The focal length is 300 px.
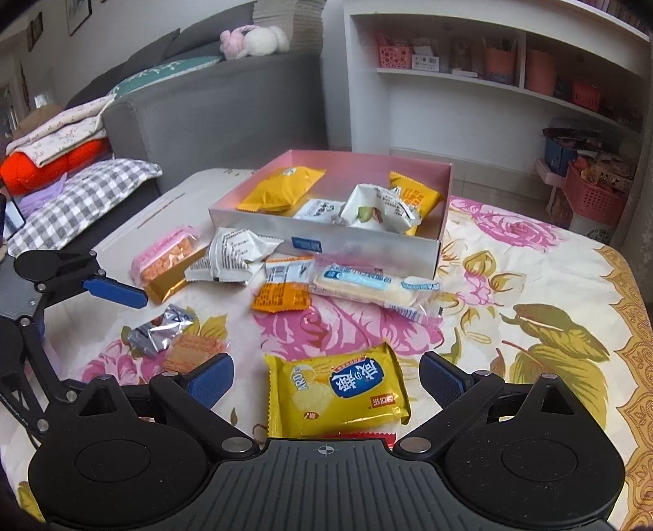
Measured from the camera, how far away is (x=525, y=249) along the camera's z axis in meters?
0.289

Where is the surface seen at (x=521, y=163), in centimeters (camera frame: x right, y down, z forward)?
(74.9, -45.9, 93.6)

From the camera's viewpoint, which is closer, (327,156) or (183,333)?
(183,333)

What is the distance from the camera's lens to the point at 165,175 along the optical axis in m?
0.563

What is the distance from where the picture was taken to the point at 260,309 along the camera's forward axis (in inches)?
9.77

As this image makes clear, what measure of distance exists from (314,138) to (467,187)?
0.615 m

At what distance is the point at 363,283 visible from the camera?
24.0 cm

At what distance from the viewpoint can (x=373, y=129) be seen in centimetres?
90.8

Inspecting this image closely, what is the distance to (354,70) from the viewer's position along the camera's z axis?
671mm

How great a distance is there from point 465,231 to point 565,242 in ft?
0.480

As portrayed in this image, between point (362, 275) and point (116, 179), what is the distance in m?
0.493

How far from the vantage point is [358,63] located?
67.6cm

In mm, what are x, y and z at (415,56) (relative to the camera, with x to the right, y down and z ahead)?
(285, -729, 755)

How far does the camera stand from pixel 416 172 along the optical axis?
0.383 metres

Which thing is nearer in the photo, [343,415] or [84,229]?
[343,415]

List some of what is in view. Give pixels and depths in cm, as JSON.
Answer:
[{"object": "white crumpled bag", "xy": [235, 255], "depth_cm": 25.4}, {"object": "gold bar", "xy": [173, 279], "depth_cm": 28.8}, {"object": "pink pack", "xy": [165, 255], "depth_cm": 30.7}, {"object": "flowered tabletop", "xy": [529, 293], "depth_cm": 24.1}, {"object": "small orange sachet", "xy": [281, 297], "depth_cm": 25.3}, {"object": "yellow biscuit packet", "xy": [336, 390], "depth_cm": 17.4}]

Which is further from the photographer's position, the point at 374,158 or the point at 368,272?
the point at 374,158

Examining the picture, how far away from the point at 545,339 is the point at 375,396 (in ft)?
0.519
